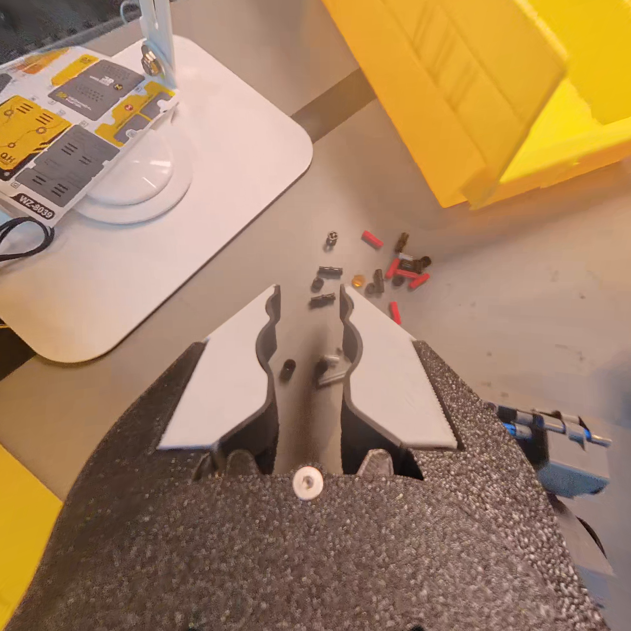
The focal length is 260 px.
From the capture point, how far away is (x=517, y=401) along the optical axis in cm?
17.5

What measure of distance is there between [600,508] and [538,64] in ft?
0.801

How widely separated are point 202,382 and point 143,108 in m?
0.210

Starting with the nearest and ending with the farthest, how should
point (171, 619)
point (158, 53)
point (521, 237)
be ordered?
1. point (171, 619)
2. point (158, 53)
3. point (521, 237)

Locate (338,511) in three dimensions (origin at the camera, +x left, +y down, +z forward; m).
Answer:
(-0.004, 0.036, 0.048)

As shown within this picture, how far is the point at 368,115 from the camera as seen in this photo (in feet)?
0.714

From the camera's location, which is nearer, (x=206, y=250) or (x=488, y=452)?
(x=488, y=452)

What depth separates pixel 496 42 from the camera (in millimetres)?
121

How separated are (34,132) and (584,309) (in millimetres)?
396

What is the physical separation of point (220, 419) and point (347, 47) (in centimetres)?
31.4

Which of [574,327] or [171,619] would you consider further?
[574,327]

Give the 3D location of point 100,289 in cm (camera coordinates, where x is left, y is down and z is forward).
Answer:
(13.0, -1.6, 16.0)

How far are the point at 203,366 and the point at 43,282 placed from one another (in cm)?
15.0

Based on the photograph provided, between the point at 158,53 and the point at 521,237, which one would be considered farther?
the point at 521,237

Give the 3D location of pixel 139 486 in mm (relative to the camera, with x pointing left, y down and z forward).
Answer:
(37, 36, 55)

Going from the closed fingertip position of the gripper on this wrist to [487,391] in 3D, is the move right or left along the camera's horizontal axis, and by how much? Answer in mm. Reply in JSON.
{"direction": "right", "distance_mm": 114}

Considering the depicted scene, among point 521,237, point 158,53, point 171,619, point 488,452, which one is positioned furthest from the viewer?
point 521,237

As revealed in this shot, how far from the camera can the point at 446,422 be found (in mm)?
68

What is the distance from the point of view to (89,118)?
0.578 feet

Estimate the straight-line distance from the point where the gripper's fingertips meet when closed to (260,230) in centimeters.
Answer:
6.7

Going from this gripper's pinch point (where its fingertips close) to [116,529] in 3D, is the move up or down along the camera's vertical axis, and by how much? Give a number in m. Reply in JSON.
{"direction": "down", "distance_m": 0.054}

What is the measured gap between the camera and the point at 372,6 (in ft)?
0.605

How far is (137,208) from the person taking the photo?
0.557 feet

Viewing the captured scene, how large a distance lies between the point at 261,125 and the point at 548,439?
26.5cm

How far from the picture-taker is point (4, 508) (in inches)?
4.42

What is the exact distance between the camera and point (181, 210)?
0.583 feet

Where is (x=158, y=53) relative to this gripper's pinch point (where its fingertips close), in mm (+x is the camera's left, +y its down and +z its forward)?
(102, -156, 20)
